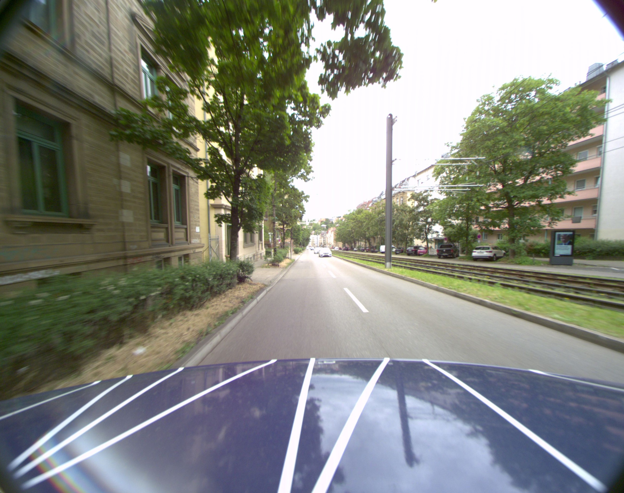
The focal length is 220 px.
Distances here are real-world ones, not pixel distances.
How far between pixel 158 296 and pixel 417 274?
11.1 metres

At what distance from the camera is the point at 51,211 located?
194 inches

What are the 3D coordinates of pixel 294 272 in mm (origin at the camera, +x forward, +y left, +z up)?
(14851, 1243, -1580)

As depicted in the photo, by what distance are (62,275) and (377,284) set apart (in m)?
9.45

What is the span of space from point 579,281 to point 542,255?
18.1 metres

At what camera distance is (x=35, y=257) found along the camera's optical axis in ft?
14.1

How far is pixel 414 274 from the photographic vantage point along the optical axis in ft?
38.7

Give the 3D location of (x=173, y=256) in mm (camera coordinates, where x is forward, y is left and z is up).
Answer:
(8533, 5438, -276)

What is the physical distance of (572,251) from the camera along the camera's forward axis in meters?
19.6

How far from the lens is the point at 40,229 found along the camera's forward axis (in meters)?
4.27

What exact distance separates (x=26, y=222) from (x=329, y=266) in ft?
55.1

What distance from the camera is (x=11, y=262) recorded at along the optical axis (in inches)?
156

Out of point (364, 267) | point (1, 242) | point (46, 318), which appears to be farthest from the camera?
point (364, 267)

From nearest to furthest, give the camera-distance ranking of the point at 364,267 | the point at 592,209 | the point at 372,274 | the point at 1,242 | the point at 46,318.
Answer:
1. the point at 46,318
2. the point at 1,242
3. the point at 372,274
4. the point at 364,267
5. the point at 592,209

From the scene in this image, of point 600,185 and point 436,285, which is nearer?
point 436,285

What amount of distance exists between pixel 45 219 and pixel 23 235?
0.71 m

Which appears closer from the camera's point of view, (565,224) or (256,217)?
(256,217)

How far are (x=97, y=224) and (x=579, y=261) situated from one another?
30586mm

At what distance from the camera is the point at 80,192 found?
5135 millimetres

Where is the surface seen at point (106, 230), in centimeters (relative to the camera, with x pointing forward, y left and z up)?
(579, 546, 50)

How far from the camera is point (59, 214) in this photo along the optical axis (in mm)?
4937

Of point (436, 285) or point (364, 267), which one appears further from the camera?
point (364, 267)

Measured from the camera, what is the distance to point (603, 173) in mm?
19425
